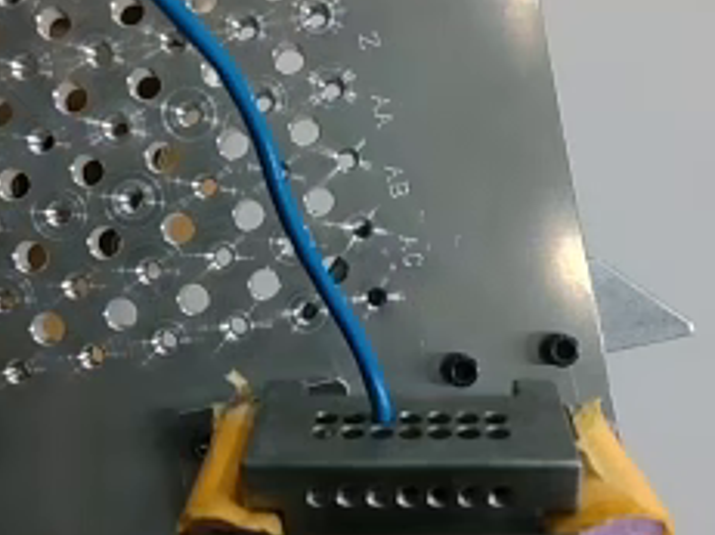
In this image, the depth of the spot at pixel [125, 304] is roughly 10 inches.
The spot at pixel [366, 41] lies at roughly 10 inches from the camera.
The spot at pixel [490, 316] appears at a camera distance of 10 inches.
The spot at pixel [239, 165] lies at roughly 10 inches from the camera.
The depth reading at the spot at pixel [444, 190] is 10 inches.
